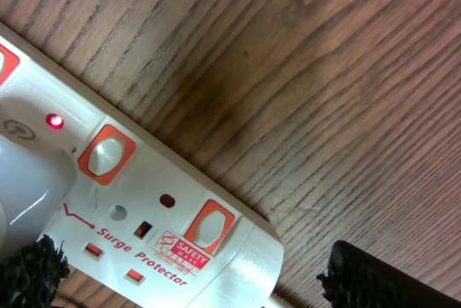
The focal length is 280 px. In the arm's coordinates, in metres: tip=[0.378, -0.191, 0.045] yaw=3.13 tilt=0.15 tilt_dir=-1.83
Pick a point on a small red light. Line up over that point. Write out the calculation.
Small red light: at (54, 121)
Spot straight below the gripper: (192, 214)
Error right in the picture ≈ -0.054 m
Error up in the picture ≈ 0.040 m
Picture right, in the arm's axes = (cos(yaw), sin(yaw)) = (cos(3.13), sin(3.13)) = (-1.000, 0.012)
Picture up, in the arm's axes = (-sin(yaw), cos(yaw)) = (-0.012, -1.000)
Move = error right * picture right + error up * picture up = -0.054 * (-1.000, 0.012) + 0.040 * (-0.012, -1.000) = (0.054, -0.041) m
Goal = tip + move = (0.378, -0.191) + (0.054, -0.041) = (0.432, -0.232) m
Length of the move = sqrt(0.054^2 + (-0.041)^2) = 0.068 m
Lined up before the move (within 0.02 m)? 0.068 >= 0.02, so no
